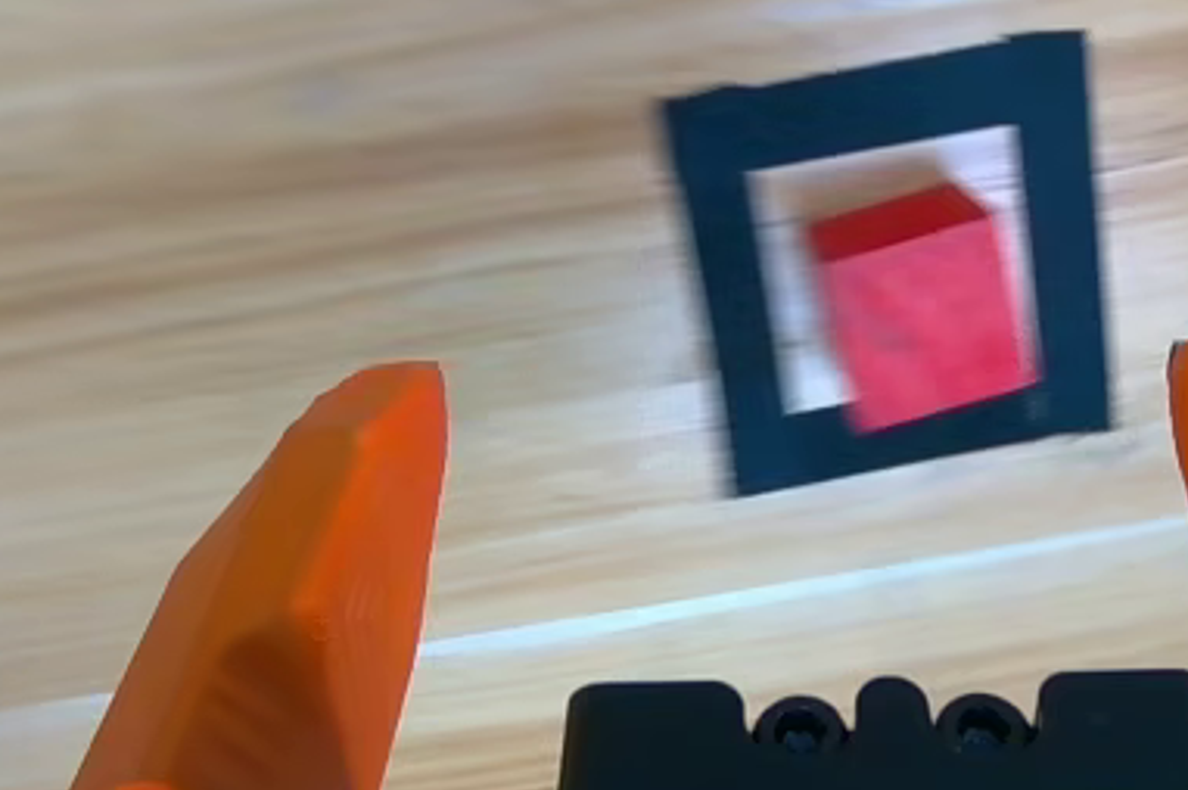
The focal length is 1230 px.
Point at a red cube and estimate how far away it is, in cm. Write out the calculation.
Location: (912, 265)
Edge pixels: (828, 328), (1009, 281)
Size in pixels = sqrt((1009 - 828)^2 + (328 - 281)^2) = 187 px
Real size: about 3.9 cm
Distance from the camera = focal length * real size / size in pixels = 1230 * 3.9 / 187 = 25.7 cm
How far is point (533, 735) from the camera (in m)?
0.334
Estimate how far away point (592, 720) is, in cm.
8.1
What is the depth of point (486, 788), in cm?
33.8
